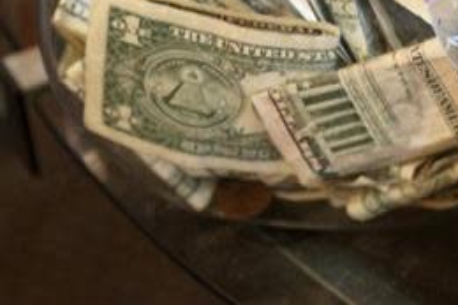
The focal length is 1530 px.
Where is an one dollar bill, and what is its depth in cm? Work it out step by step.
Position in the image: (192, 78)
Edges: (87, 67), (333, 69)
Size in the image = √((333 − 87)² + (69 − 67)²) = 246 px
True size ≈ 9.8 cm
Distance = focal length × true size ÷ size in the image = 1530 × 9.8 ÷ 246 = 61.0 cm
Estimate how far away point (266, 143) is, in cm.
62.6
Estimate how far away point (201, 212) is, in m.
0.667
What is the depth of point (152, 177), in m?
0.669
